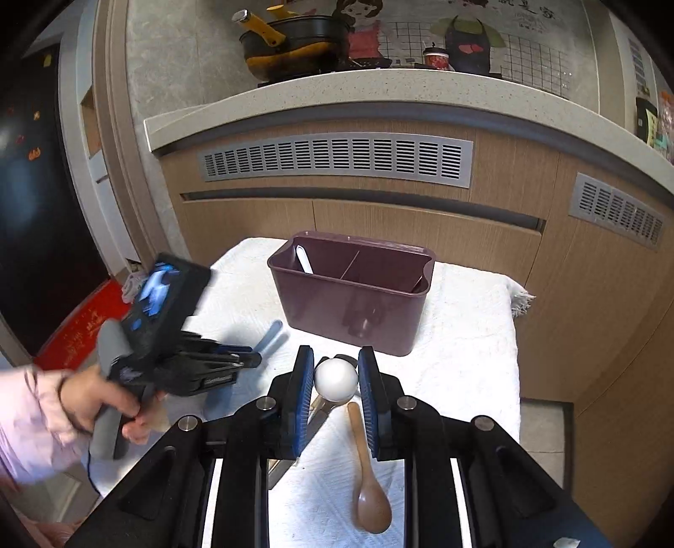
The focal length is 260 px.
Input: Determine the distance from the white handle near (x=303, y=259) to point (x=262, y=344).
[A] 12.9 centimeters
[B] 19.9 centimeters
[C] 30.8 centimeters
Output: [A] 12.9 centimeters
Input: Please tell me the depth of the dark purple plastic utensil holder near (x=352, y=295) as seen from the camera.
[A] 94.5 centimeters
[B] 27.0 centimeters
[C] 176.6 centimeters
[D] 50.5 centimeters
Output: [B] 27.0 centimeters
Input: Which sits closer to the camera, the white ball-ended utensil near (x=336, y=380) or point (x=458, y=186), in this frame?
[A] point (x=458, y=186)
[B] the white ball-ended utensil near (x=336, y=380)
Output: [B] the white ball-ended utensil near (x=336, y=380)
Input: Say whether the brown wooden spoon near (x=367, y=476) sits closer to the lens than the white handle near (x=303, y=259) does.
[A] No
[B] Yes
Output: [B] Yes
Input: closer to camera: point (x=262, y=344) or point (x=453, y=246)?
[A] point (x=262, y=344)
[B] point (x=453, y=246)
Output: [A] point (x=262, y=344)
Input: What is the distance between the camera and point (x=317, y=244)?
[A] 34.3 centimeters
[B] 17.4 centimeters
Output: [A] 34.3 centimeters
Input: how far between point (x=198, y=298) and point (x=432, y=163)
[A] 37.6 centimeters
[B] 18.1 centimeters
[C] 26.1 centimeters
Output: [A] 37.6 centimeters
